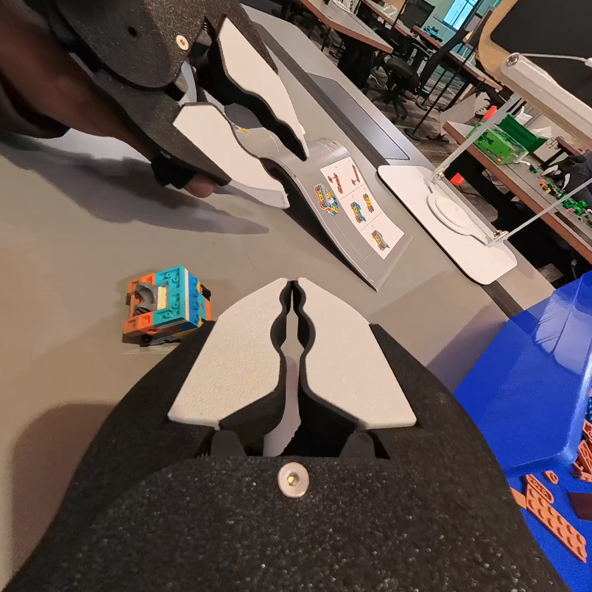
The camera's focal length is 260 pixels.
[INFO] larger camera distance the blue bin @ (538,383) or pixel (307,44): pixel (307,44)
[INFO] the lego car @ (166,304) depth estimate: 138 mm
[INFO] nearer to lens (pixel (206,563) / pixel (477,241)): pixel (206,563)
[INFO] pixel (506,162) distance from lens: 1330 mm
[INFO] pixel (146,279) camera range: 143 mm
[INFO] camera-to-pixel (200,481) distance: 49 mm
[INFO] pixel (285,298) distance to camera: 115 mm
